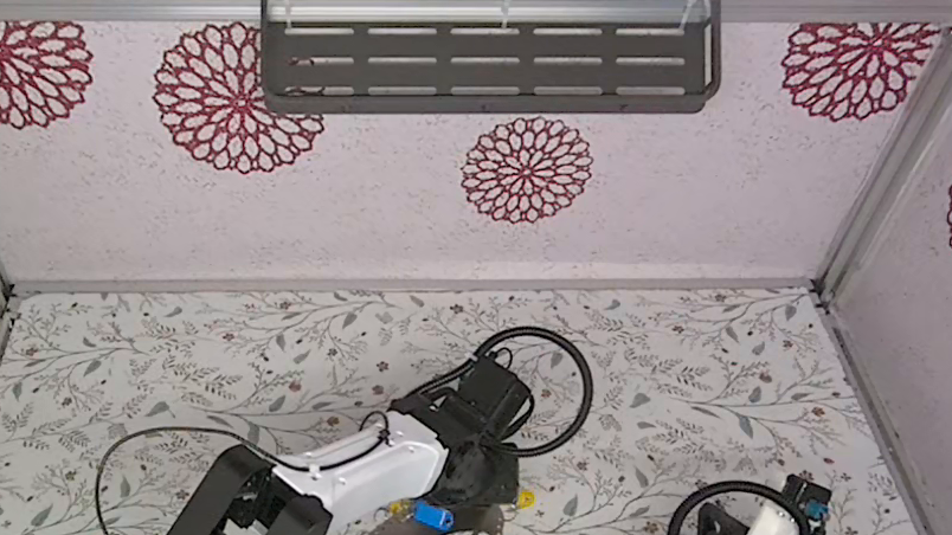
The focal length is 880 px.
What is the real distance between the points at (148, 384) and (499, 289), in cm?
50.1
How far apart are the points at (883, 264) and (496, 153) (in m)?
0.548
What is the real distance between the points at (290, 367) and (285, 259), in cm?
18.7
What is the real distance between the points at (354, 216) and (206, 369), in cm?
28.7
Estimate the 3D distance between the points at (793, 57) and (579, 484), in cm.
55.7
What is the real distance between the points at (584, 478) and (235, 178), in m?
0.582
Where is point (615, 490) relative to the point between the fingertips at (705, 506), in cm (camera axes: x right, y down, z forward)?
-5.5, 0.3, 13.7
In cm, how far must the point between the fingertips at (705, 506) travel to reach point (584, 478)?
17.2
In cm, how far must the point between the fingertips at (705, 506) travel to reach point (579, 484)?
17.2
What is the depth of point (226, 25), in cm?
99.0
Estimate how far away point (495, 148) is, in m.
1.124
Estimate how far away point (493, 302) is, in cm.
122.1
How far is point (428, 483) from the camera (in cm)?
74.8
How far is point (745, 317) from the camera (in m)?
1.211
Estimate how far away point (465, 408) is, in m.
0.831
